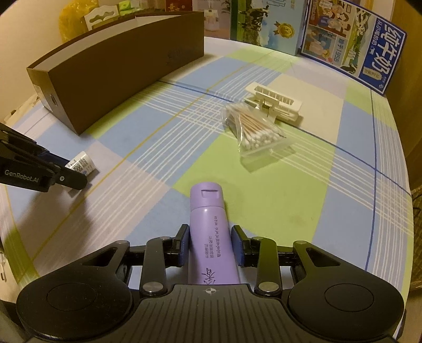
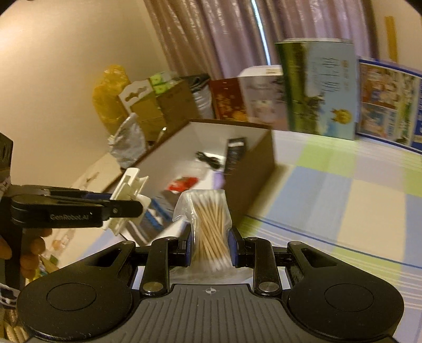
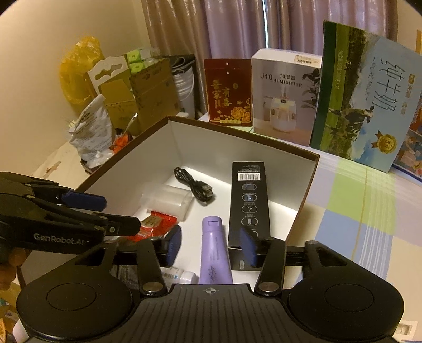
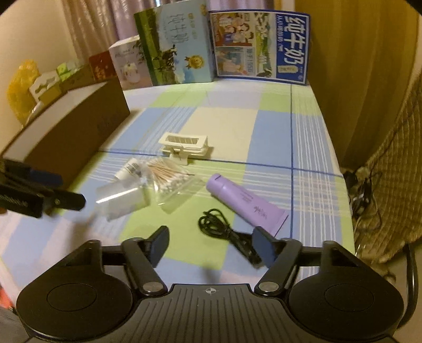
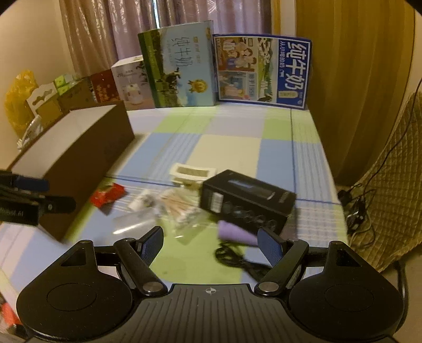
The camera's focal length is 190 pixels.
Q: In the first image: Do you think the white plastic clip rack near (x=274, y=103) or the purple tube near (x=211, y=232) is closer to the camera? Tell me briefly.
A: The purple tube is closest.
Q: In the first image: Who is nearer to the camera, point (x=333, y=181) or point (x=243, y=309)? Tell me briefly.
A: Point (x=243, y=309).
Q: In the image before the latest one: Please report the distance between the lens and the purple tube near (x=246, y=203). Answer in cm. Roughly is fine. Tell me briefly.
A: The depth is 24 cm.
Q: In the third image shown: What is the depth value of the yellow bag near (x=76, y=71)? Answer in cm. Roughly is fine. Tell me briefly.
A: Roughly 90 cm from the viewpoint.
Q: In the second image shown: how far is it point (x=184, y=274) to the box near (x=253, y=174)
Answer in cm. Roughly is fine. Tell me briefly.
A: About 28 cm, straight-line.
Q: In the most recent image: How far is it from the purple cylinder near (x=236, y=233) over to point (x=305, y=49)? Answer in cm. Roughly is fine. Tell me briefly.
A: About 50 cm.
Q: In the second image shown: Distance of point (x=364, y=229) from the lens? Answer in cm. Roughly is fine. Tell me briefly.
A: 27 cm.
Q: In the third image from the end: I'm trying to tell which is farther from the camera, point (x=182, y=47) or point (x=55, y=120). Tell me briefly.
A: point (x=182, y=47)
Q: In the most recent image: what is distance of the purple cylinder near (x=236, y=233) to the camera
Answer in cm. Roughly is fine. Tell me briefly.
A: Depth: 27 cm.
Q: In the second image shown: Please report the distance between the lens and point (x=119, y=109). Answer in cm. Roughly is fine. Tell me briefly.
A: Roughly 137 cm.
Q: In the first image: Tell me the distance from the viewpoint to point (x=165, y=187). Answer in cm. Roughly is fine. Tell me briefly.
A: Its depth is about 20 cm.
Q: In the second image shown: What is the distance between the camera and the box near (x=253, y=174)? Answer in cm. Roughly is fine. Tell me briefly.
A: 37 cm or so.
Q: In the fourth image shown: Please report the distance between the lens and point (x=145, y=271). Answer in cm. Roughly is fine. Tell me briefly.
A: It's about 7 cm away.
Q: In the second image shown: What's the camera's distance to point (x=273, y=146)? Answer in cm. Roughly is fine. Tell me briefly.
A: 41 cm.
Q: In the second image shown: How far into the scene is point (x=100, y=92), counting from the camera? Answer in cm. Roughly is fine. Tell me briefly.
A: Roughly 125 cm.
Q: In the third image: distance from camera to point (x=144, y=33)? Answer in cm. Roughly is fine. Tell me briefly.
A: 131 cm, roughly.
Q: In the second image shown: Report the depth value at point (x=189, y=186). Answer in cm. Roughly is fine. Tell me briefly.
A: About 48 cm.
